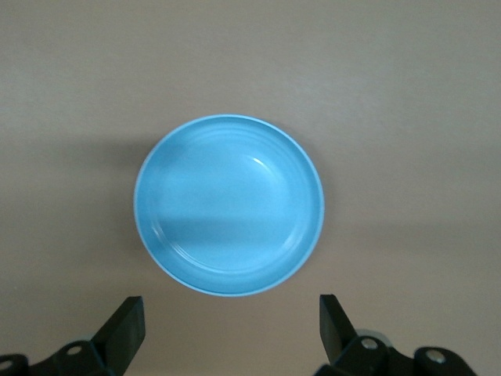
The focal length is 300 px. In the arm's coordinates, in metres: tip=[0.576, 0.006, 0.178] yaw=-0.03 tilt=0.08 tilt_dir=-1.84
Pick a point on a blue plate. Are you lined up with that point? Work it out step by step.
Blue plate: at (228, 196)
Where the gripper would land: (243, 212)
Error right in the picture ≈ -0.016 m
Error up in the picture ≈ 0.019 m
Picture right, in the arm's axes = (cos(yaw), sin(yaw)) = (cos(-0.03), sin(-0.03)) = (1.000, -0.030)
Picture up, in the arm's axes = (-sin(yaw), cos(yaw)) = (0.030, 1.000)
Move = error right × picture right + error up × picture up = -0.016 × (1.000, -0.030) + 0.019 × (0.030, 1.000) = (-0.015, 0.019) m
Goal = tip + move = (0.576, 0.006) + (-0.015, 0.019) = (0.561, 0.025) m
Length of the move = √((-0.015)² + 0.019²) = 0.024 m
Lined up (within 0.02 m)? 0.024 ≥ 0.02, so no
